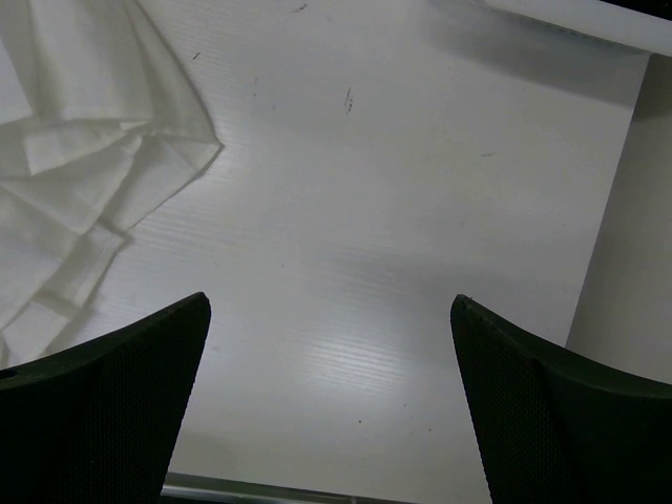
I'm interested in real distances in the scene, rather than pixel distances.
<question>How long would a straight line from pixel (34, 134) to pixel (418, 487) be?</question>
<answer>0.409 m.</answer>
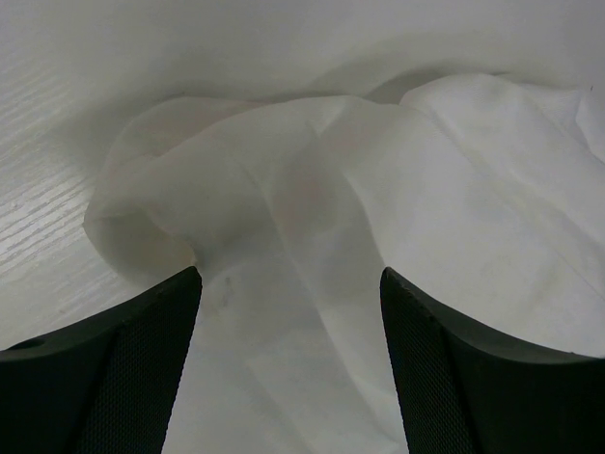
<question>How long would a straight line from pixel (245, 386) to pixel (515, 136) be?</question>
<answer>0.209 m.</answer>
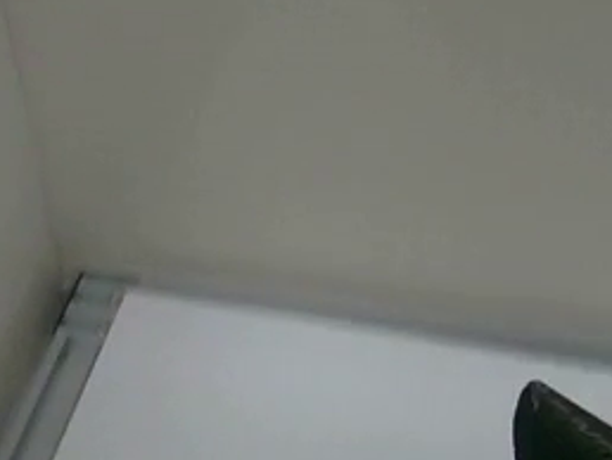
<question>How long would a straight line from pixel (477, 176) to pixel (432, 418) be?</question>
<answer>0.178 m.</answer>
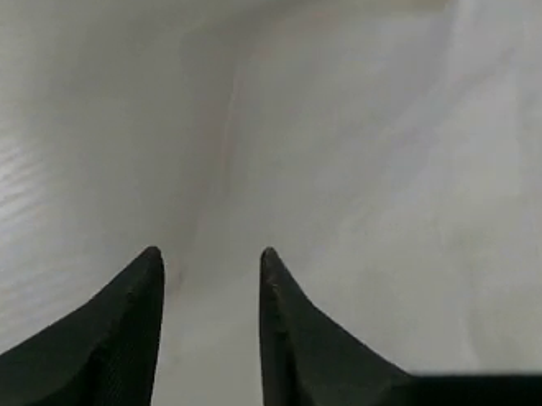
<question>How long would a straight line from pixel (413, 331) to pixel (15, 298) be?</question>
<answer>0.167 m.</answer>
